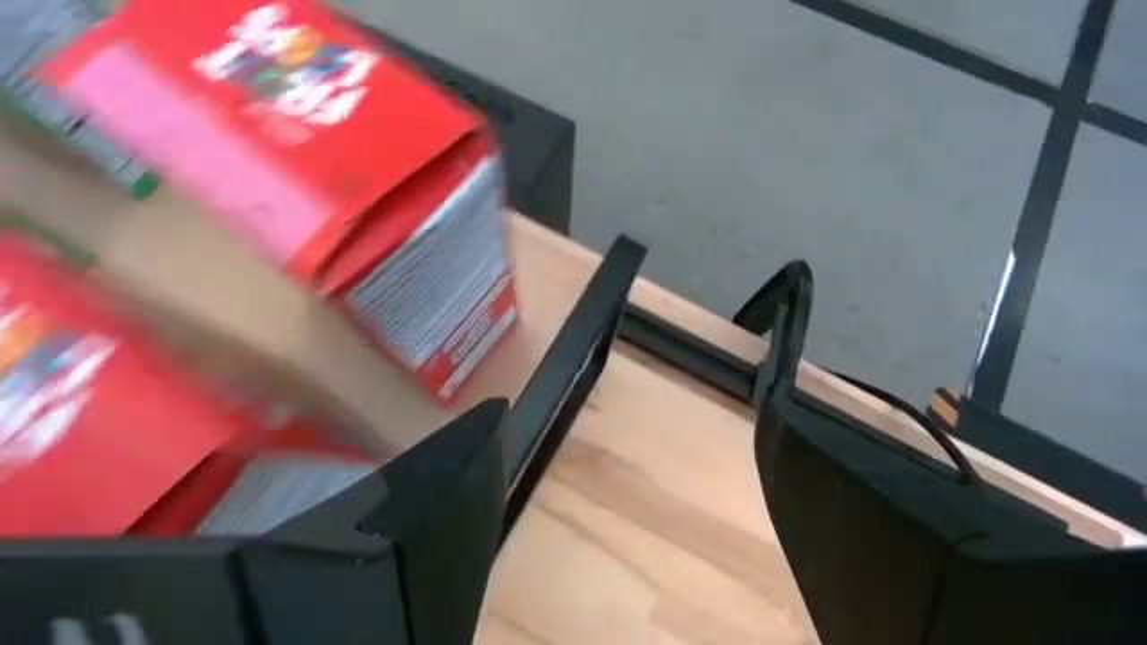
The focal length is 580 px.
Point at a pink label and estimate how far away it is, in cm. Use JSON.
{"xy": [201, 154], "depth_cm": 9.5}
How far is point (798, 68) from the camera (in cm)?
146.0
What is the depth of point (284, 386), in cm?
20.4
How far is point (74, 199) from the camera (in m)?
0.222
